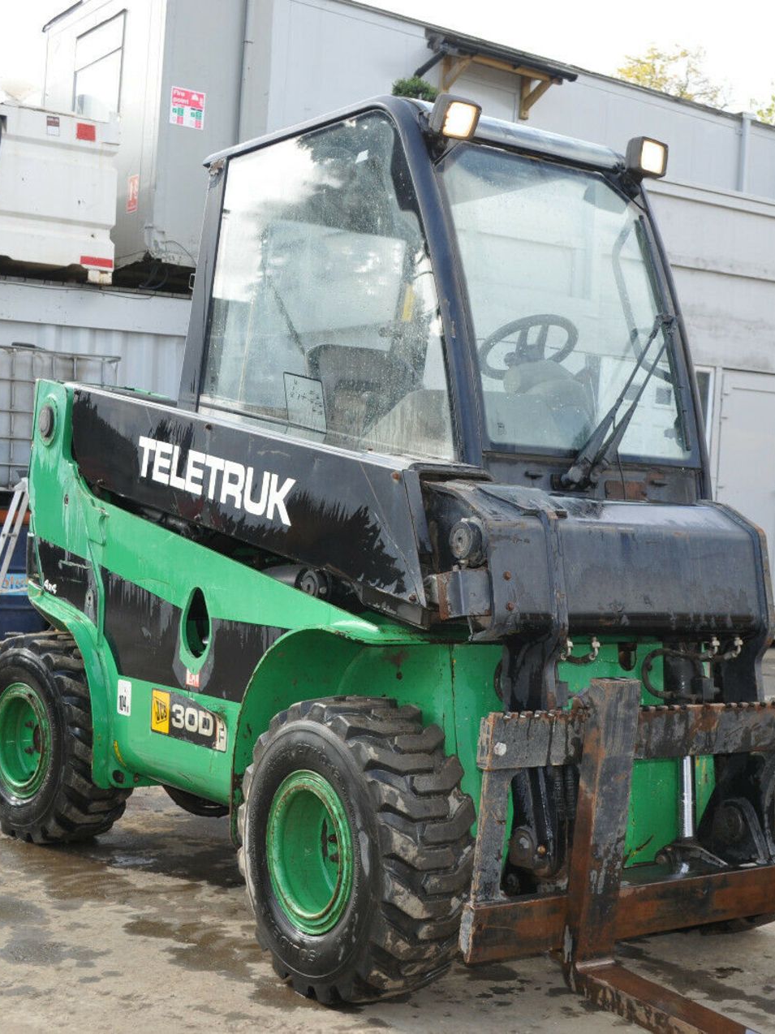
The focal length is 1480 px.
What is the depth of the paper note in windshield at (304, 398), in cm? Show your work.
Endpoints: (302, 374), (306, 430)
True size ≈ 16.4 cm
Size in pixels = √((306 - 302)² + (430 - 374)²) = 56 px
Distance from the camera = focal length · true size / size in pixels = 1480 · 16.4 / 56 = 433.4 cm
